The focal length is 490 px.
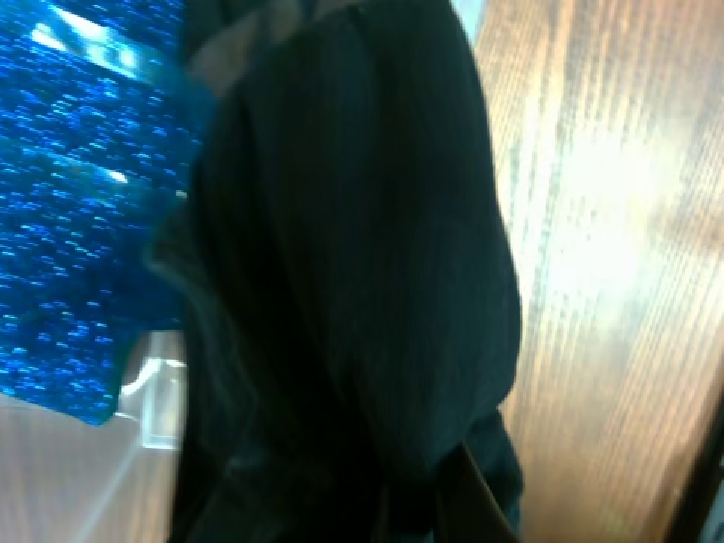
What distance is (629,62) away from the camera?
9.98 inches

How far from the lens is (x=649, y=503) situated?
1.096 feet

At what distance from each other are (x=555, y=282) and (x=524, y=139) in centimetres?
8.6

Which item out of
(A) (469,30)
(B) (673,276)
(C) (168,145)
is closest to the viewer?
(C) (168,145)

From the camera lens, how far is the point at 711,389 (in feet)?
1.03

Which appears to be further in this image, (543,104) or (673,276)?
(673,276)

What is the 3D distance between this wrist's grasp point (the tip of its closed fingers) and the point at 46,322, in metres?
0.20

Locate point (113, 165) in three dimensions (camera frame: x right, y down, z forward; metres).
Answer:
(-0.104, -0.045, 0.218)

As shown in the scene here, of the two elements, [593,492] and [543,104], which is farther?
[593,492]

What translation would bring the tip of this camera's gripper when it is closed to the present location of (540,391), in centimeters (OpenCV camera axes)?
(10.4, 4.1, 20.4)

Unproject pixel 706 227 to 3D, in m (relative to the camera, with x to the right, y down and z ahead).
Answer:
(0.214, -0.028, 0.284)

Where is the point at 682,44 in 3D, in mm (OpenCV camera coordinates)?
(178, -126, 254)

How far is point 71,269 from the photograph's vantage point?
22.6 centimetres

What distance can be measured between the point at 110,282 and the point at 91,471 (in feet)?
0.39

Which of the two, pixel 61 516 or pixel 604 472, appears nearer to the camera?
pixel 61 516

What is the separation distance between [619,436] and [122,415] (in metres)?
0.30

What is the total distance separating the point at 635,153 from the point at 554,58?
0.242 feet

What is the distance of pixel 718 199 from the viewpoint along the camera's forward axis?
0.918ft

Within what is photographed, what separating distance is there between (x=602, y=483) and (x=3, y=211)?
0.38 m

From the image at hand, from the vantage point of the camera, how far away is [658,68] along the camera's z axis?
0.26 metres

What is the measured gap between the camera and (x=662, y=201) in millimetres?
276

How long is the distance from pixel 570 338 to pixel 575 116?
0.13 meters

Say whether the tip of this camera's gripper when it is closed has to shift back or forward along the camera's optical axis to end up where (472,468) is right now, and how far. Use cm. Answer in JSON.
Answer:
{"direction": "back", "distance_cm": 2.3}

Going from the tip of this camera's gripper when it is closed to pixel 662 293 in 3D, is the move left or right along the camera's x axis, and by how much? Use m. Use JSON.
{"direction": "right", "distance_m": 0.182}

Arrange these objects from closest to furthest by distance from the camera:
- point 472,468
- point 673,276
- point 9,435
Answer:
point 472,468, point 9,435, point 673,276

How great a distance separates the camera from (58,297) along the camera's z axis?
0.23 m

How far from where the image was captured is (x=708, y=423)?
0.32 m
